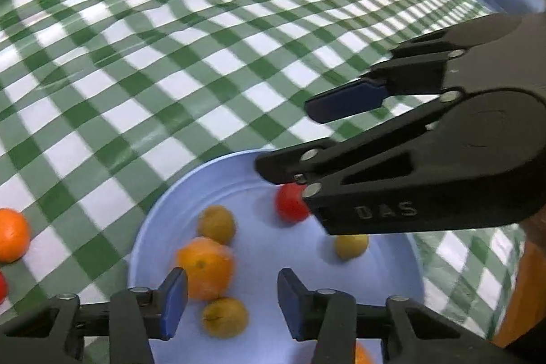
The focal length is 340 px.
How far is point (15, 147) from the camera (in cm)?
24.2
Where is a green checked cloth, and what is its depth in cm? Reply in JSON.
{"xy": [77, 49], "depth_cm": 31.1}
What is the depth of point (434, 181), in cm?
8.0
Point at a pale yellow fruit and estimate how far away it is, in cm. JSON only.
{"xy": [225, 318], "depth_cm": 18.5}
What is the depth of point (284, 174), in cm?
16.5
